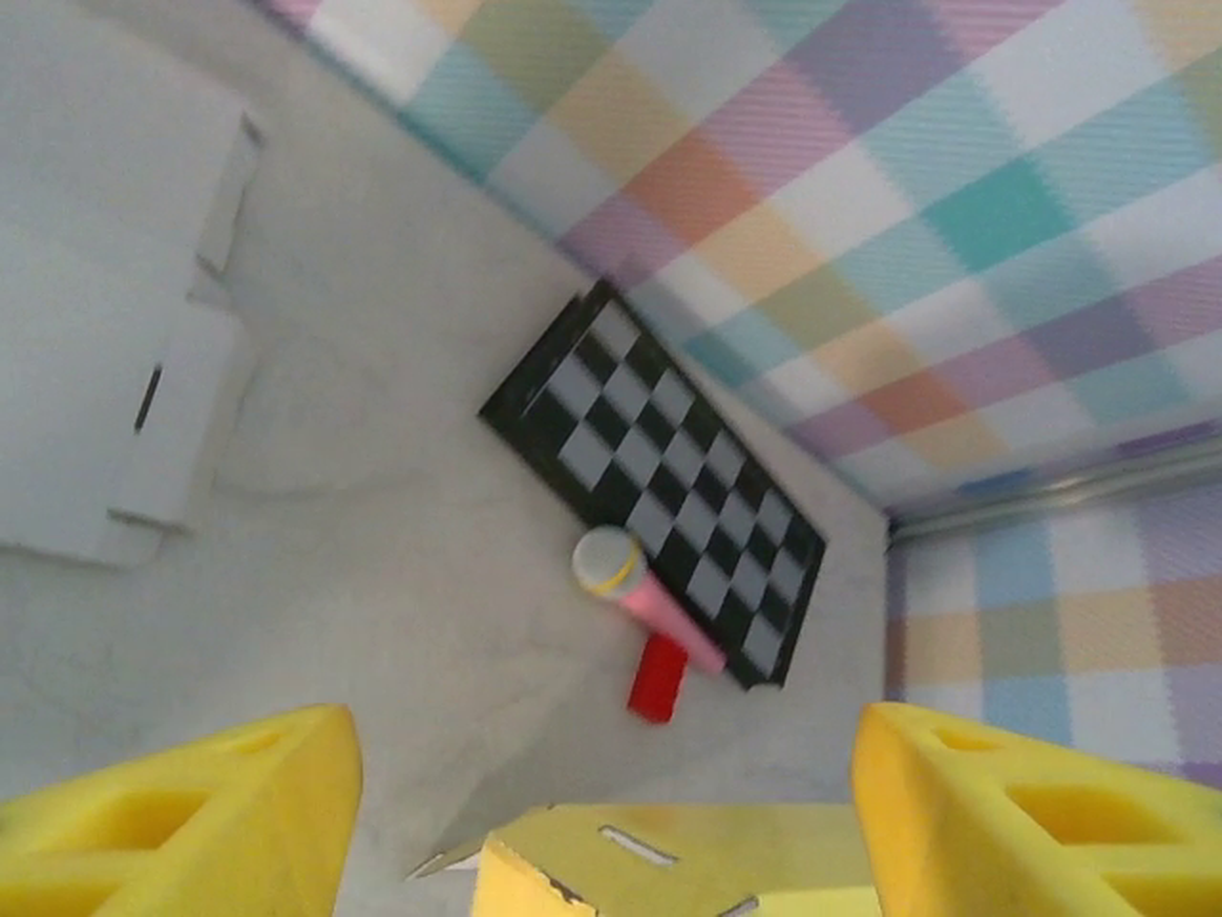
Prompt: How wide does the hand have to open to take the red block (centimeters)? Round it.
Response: 4 cm

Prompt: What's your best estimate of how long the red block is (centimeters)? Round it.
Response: 7 cm

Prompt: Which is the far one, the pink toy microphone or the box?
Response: the pink toy microphone

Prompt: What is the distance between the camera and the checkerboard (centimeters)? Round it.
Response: 64 cm

